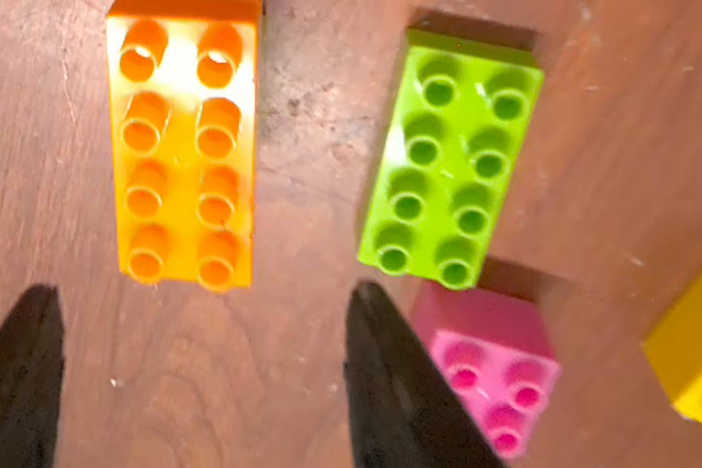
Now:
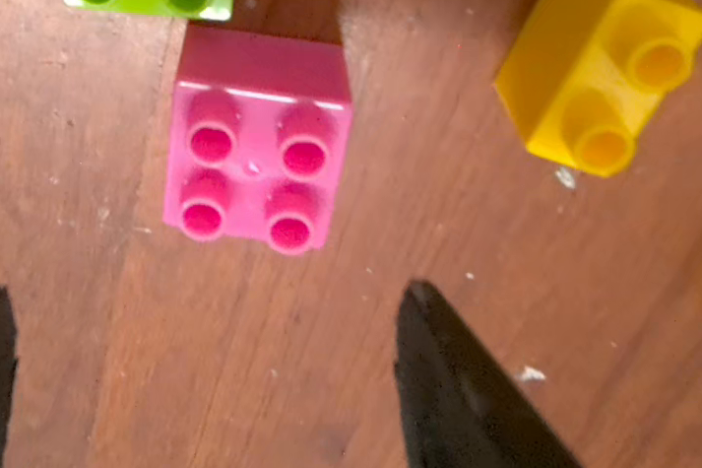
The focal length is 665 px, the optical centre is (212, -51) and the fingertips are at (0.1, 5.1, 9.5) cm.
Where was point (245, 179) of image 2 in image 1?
[476, 399]
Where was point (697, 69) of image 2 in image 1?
out of view
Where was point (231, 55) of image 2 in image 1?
[470, 310]
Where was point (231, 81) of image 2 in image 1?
[476, 333]
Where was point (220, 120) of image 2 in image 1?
[470, 363]
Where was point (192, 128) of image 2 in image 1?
[452, 366]
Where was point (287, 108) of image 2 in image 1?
[517, 360]
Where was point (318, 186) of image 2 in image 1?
[527, 412]
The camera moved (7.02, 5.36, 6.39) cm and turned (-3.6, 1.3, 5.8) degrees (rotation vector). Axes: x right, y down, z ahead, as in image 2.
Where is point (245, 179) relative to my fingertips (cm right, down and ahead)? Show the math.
Same point in image 1: (476, 399)
Lens distortion: small
With the camera's turn undone = (476, 399) rotated by (3.6, -1.3, -5.8) degrees = (489, 310)
Disparity in x = 489 - 245 = 244 px
Pixels from centre = 489 - 212 = 277 px
Depth = (focal length * move right - pixels from centre * move ahead) / disparity = (665 * 7.02 - 277 * 6.39) / 244 = (4668.3 - 1770.03) / 244 = 2898.27 / 244 = 11.9 cm
Right of the camera ~ 0.6 cm
Down from the camera ~ 3.8 cm
From the fingertips = (right, down, depth) - fingertips = (0.6, 3.8, 11.9) - (0.1, 5.1, 9.5) = (0.5, -1.3, 2.4) cm
Between the fingers? no
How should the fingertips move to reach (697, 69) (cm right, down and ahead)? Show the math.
Same point in image 1: out of view, so can't triangulate
Depth by eye ~ 12.4 cm
Right of the camera = (x - centre x) * depth / focal length = (697 - 212) * 12.4 / 665 = 9.0 cm
Down from the camera = (y - centre y) * depth / focal length = (69 - (-51)) * 12.4 / 665 = 2.2 cm
From the fingertips = (right, down, depth) - fingertips = (9.0, 2.2, 12.4) - (0.1, 5.1, 9.5) = (8.9, -2.9, 2.9) cm
Between the fingers? no
